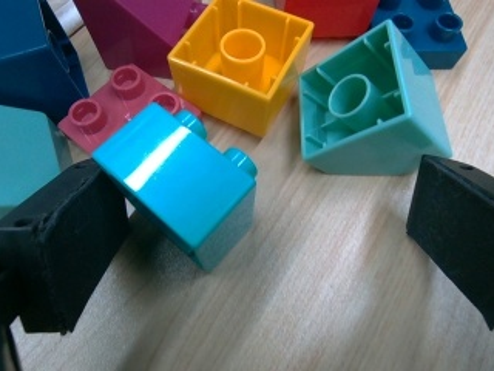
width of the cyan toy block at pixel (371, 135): 41 millimetres
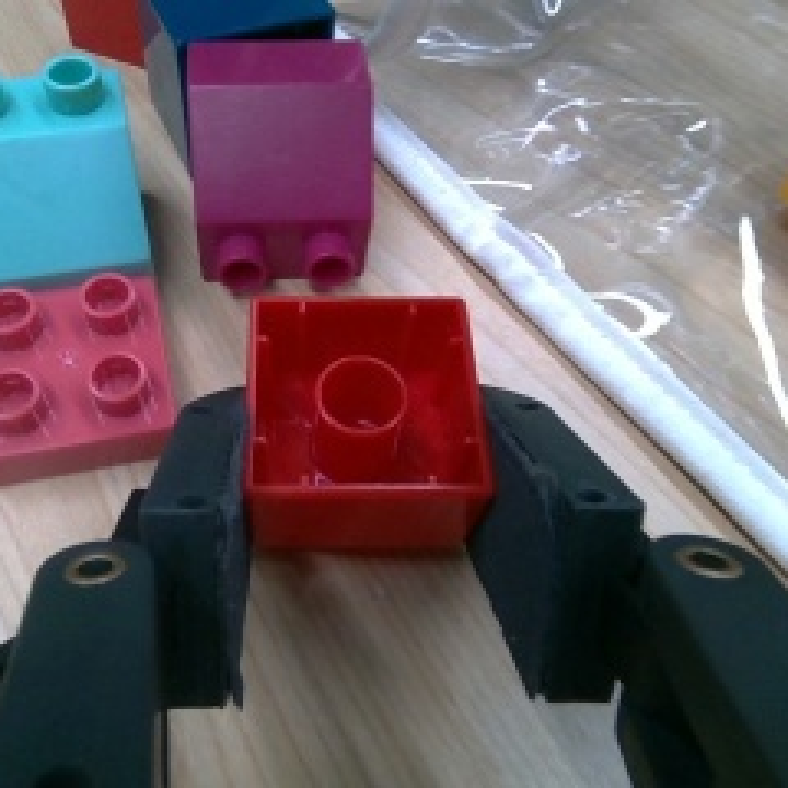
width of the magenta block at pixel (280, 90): 30 millimetres
